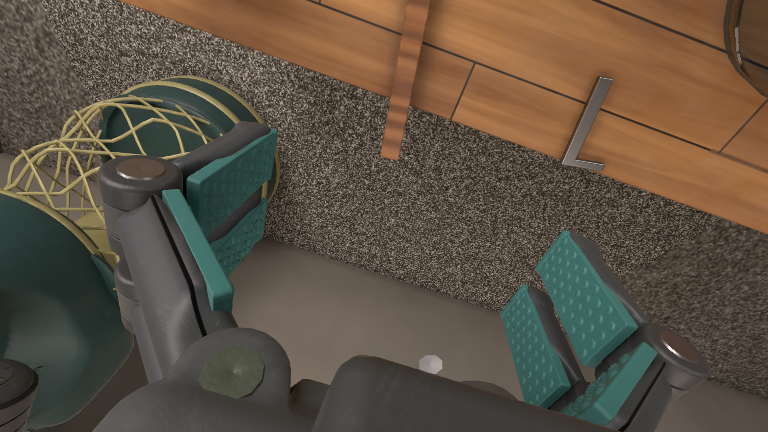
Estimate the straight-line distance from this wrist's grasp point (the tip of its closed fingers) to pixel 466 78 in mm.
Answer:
314

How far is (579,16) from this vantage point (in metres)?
0.343

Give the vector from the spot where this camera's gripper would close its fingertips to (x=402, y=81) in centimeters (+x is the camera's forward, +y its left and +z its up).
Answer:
(24.3, -1.4, 16.1)

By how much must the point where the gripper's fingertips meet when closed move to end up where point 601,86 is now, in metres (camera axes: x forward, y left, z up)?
(0.231, -0.234, 0.151)

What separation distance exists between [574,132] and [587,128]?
1.4 cm

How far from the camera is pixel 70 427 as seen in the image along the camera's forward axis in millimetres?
753

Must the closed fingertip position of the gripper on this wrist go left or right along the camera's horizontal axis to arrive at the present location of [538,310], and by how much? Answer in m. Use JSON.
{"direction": "right", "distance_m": 0.053}

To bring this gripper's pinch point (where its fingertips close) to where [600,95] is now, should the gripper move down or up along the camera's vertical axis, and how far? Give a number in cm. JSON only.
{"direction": "up", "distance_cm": 14.3}

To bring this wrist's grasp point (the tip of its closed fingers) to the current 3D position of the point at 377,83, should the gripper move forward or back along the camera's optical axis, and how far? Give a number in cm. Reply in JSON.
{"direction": "forward", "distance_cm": 26.4}

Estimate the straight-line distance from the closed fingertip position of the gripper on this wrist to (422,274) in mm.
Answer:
1370

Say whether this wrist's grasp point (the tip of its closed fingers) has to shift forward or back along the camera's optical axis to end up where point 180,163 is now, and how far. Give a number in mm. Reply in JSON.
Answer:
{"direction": "back", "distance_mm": 52}

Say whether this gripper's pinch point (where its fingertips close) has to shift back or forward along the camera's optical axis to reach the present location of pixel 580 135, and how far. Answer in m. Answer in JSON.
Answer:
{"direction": "forward", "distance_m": 0.260}

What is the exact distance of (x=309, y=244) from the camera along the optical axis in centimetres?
145.8

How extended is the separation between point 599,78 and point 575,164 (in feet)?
0.330

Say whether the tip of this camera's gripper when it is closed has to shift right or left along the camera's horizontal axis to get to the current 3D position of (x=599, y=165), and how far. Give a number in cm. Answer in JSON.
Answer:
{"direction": "right", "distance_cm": 26.1}

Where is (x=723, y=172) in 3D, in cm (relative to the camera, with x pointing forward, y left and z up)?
(40.7, -41.9, 5.4)

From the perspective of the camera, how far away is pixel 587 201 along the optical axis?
1.207 m

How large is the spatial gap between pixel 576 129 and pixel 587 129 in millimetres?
12

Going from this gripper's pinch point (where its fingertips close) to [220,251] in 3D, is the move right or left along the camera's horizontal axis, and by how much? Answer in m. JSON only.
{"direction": "left", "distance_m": 0.060}

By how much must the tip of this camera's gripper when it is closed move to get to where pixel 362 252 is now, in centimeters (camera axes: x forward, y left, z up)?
(131.1, 10.2, -15.3)
